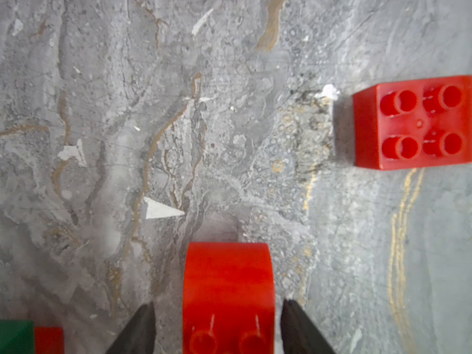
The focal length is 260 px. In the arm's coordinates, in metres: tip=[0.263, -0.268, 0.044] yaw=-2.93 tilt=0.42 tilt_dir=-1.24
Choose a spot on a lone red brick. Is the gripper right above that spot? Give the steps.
Lone red brick: pixel (416, 122)
Spot straight below the gripper: (218, 313)
Error right in the picture ≈ 0.076 m
Error up in the picture ≈ 0.065 m
Picture right, in the arm's axes = (cos(yaw), sin(yaw)) = (cos(-2.93), sin(-2.93)) = (-0.978, -0.210)
Picture up, in the arm's axes = (-sin(yaw), cos(yaw)) = (0.210, -0.978)
Move = error right * picture right + error up * picture up = 0.076 * (-0.978, -0.210) + 0.065 * (0.210, -0.978) = (-0.061, -0.080) m
Target = tip + move = (0.263, -0.268) + (-0.061, -0.080) = (0.202, -0.348) m
Length of the move = sqrt((-0.061)^2 + (-0.080)^2) = 0.101 m
Lined up (within 0.02 m)? 0.101 >= 0.02, so no
